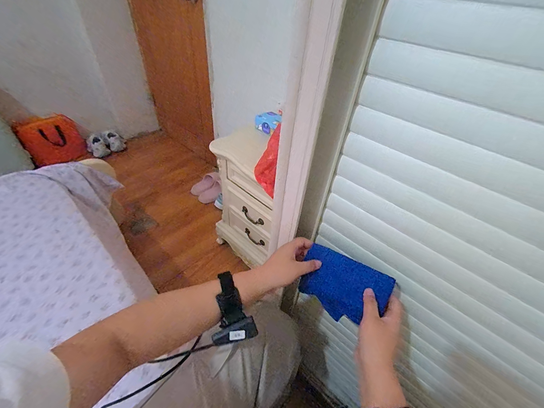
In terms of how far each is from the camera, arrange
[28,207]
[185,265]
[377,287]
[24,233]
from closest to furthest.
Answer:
1. [377,287]
2. [24,233]
3. [28,207]
4. [185,265]

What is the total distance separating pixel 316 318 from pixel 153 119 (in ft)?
6.61

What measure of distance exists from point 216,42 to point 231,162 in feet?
2.38

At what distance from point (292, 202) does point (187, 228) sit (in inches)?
48.09

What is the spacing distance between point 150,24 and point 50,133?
39.31 inches

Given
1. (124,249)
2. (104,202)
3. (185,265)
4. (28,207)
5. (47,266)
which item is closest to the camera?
(47,266)

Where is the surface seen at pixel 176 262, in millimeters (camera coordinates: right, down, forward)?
(-541, 335, 1413)

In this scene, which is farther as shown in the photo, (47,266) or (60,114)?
(60,114)

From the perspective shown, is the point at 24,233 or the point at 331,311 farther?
the point at 24,233

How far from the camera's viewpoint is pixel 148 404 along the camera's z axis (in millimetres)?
431

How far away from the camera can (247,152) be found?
1087 mm

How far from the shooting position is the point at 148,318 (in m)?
0.36

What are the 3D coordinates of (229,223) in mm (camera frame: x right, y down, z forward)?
(-213, 97, 1241)

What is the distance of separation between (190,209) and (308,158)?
1.35 metres

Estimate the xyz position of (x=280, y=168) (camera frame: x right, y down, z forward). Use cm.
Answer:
(1.5, -6.2, 43.9)

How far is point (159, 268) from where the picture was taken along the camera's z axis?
1.41m

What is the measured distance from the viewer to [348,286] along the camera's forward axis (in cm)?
46.8

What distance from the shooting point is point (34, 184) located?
3.161 ft

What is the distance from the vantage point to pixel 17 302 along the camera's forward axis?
2.135ft

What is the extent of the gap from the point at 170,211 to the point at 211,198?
0.27m

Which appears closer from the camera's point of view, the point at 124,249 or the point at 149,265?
the point at 124,249

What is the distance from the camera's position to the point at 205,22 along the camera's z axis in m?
1.22

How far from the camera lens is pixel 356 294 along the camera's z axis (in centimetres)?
45.7
